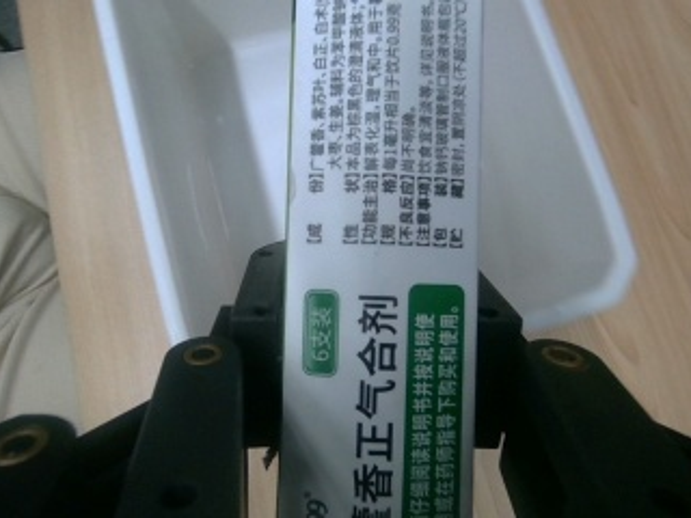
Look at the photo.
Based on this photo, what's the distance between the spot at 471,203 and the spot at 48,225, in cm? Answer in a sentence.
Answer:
The 3D distance between the spot at 471,203 and the spot at 48,225 comes to 38.2cm.
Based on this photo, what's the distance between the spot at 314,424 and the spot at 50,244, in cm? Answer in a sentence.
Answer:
The 3D distance between the spot at 314,424 and the spot at 50,244 comes to 36.3cm.
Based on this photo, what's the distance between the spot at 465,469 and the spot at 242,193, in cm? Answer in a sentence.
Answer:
The 3D distance between the spot at 465,469 and the spot at 242,193 comes to 26.2cm.
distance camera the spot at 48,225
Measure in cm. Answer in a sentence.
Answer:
The spot at 48,225 sits 35.7cm from the camera.
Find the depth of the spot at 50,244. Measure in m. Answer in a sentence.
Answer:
In camera coordinates, the spot at 50,244 has a depth of 0.353m.
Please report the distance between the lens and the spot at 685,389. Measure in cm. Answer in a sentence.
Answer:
Relative to the camera, the spot at 685,389 sits at a depth of 31.4cm.
